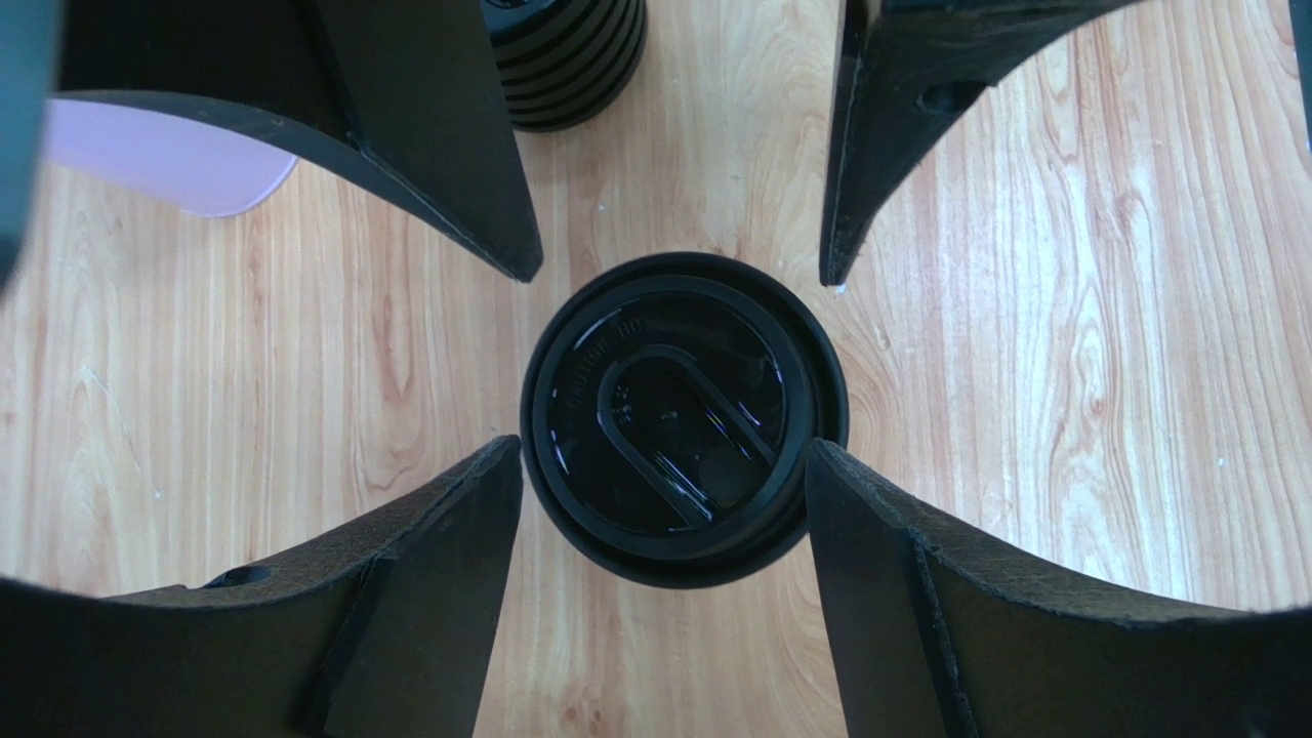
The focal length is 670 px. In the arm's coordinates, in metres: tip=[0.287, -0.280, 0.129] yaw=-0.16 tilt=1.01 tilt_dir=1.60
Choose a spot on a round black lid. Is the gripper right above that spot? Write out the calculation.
Round black lid: pixel (683, 418)
Where the gripper would land: (674, 459)
Offset right in the image ≈ 0.002 m
Offset up in the image ≈ 0.009 m
Image right, in the arm's axes = (cos(yaw), sin(yaw)) = (cos(-0.16), sin(-0.16)) = (0.987, -0.159)
Image up, in the arm's axes = (-sin(yaw), cos(yaw)) = (0.159, 0.987)
Move = offset right × image right + offset up × image up = 0.002 × (0.987, -0.159) + 0.009 × (0.159, 0.987) = (0.003, 0.009) m
New position = tip + move = (0.287, -0.280) + (0.003, 0.009) = (0.290, -0.271) m
Length of the move = √(0.003² + 0.009²) = 0.009 m
Lined up (within 0.02 m)? 0.009 < 0.02, so yes
